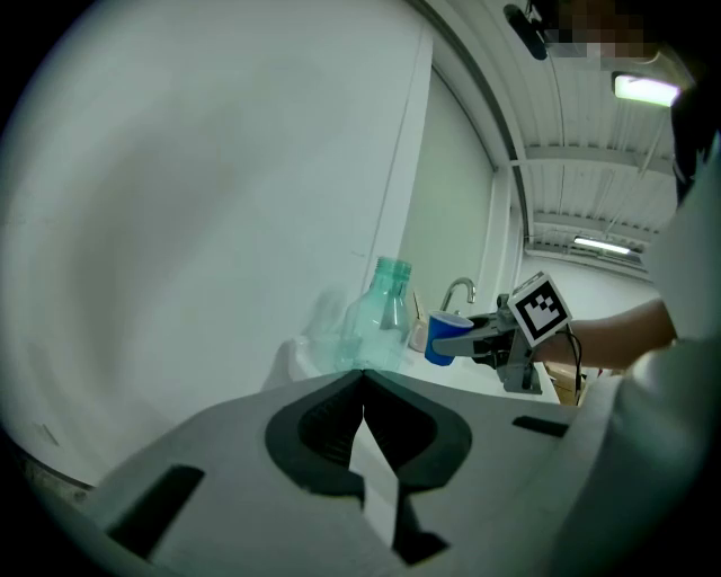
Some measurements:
Which of pixel [230, 320] or pixel [319, 264] is the shorter distance from the camera? Format: JSON
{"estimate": "pixel [230, 320]"}
If you stretched a string from pixel [453, 180] straight to pixel [474, 167], how long would it be in cm? Round it. Format: JSON
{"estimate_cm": 55}
Camera-to-pixel [474, 167] range in cm? Round it. Format: JSON
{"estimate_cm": 105}
